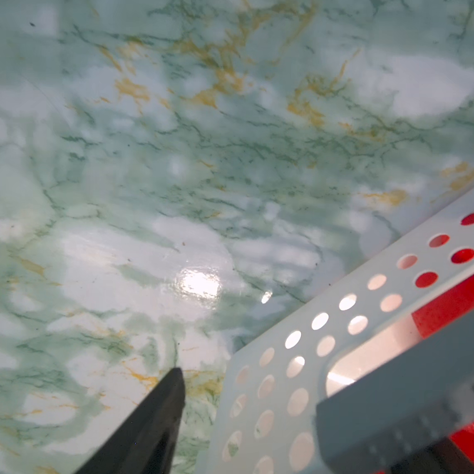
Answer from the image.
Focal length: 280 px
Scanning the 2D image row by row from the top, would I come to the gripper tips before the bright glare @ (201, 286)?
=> no
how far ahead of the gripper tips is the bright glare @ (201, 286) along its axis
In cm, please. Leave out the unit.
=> 5.2
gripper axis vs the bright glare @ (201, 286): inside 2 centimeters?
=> no
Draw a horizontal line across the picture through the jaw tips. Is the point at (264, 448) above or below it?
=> below
